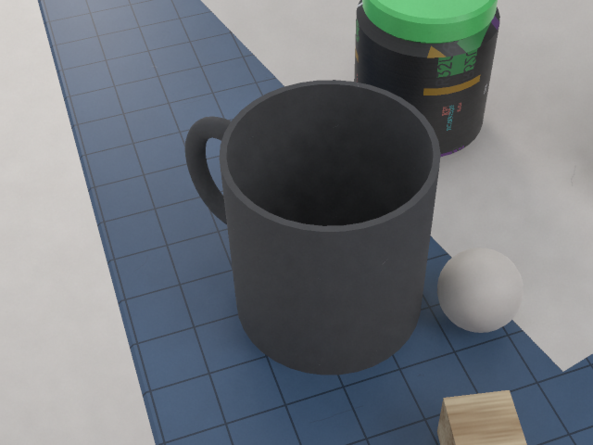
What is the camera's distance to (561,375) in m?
0.415

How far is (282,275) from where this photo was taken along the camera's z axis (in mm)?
371

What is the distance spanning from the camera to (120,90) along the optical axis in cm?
56.1

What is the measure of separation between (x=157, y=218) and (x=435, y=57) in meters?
0.170

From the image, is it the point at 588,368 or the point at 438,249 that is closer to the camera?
the point at 588,368

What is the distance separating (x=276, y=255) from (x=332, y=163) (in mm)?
91

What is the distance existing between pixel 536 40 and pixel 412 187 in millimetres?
223

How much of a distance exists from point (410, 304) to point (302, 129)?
9.5 centimetres

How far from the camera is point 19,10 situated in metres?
1.819

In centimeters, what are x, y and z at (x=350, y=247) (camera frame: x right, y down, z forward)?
(2.1, 1.0, 35.1)

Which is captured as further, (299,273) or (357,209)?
(357,209)

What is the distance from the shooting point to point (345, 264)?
1.177 feet

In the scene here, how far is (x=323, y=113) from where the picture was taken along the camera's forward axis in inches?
16.39

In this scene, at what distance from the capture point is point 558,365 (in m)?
0.418

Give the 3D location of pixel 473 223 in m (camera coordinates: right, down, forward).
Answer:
(0.094, 0.001, 0.479)

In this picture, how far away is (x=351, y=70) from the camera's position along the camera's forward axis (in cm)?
56.9

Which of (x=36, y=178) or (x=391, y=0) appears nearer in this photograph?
(x=391, y=0)

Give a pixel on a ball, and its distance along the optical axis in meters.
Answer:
(480,290), 0.404 meters
